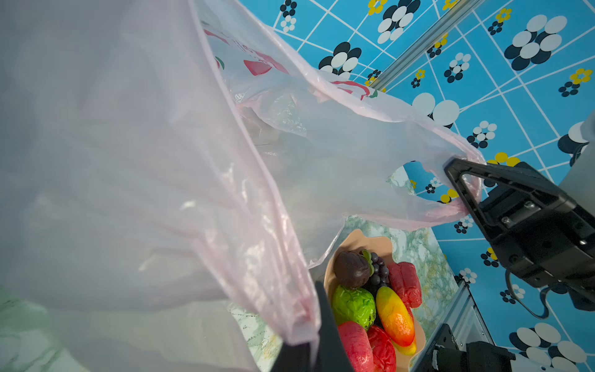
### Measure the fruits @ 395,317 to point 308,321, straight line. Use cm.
33.8 cm

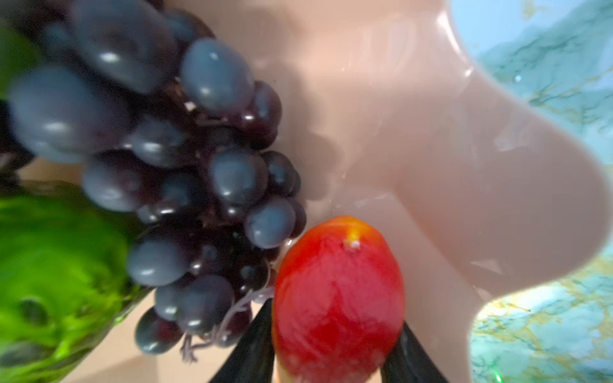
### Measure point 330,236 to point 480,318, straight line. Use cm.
14.1 cm

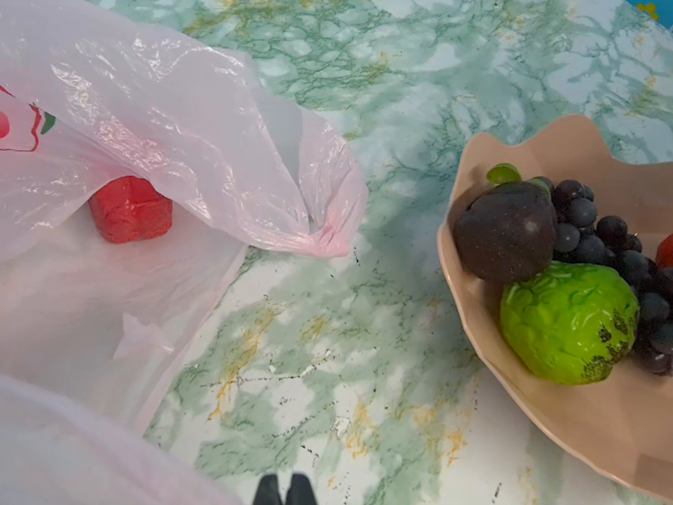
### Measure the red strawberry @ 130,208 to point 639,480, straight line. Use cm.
31.0 cm

